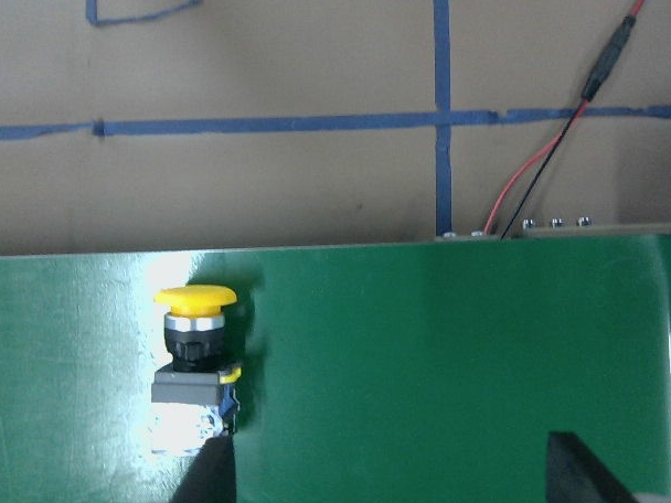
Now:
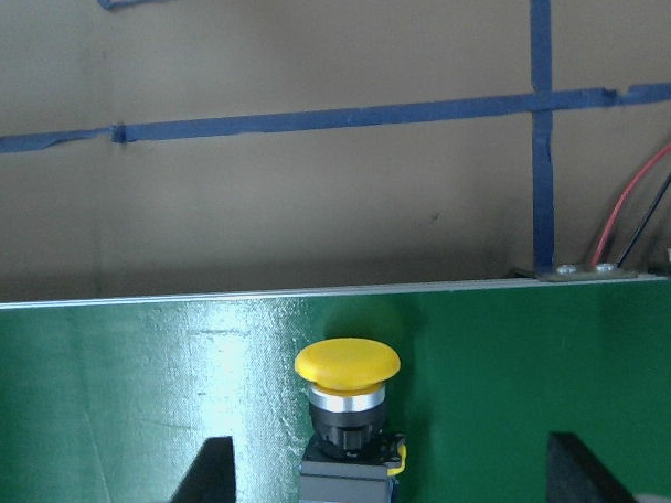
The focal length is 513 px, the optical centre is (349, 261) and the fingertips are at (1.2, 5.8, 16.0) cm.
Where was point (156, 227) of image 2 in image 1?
[123, 206]
